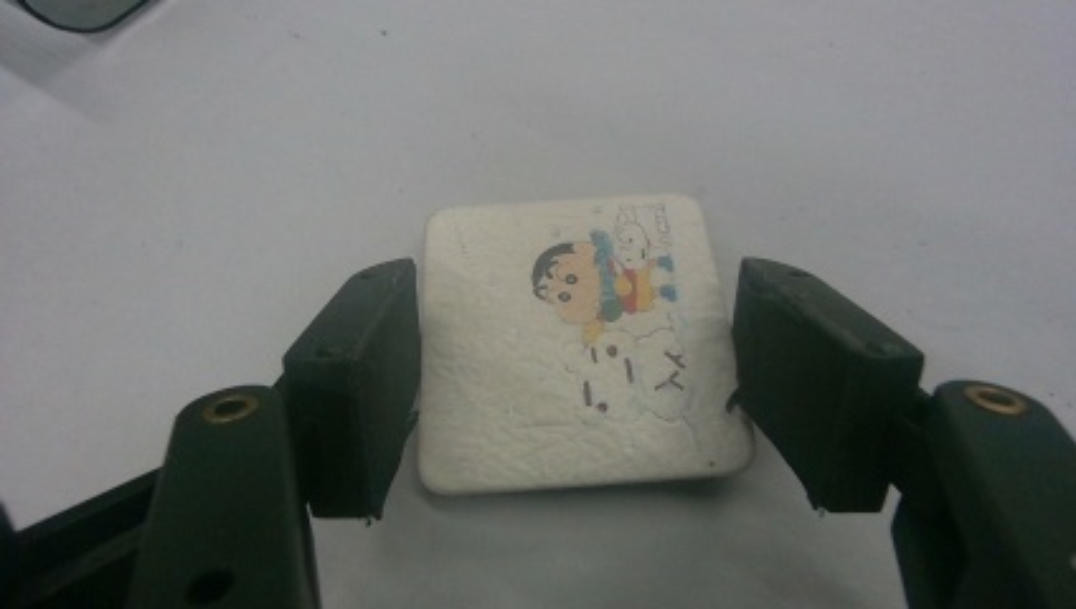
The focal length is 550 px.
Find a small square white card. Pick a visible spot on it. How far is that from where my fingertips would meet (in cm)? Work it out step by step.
Where the fingertips would meet: pixel (580, 336), depth: about 11.2 cm
Small square white card: pixel (579, 361), depth: about 9.0 cm
Forward = object depth - fingertip depth = 9.0 - 11.2 = -2.2 cm
Right of the fingertips: about -0.2 cm
Down from the fingertips: about 0.3 cm
Distance = sqrt(forward^2 + right^2 + down^2) = sqrt((-2.2)^2 + (-0.2)^2 + 0.3^2) = 2.2 cm
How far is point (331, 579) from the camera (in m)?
0.095
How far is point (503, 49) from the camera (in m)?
0.150
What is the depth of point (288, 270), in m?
0.122
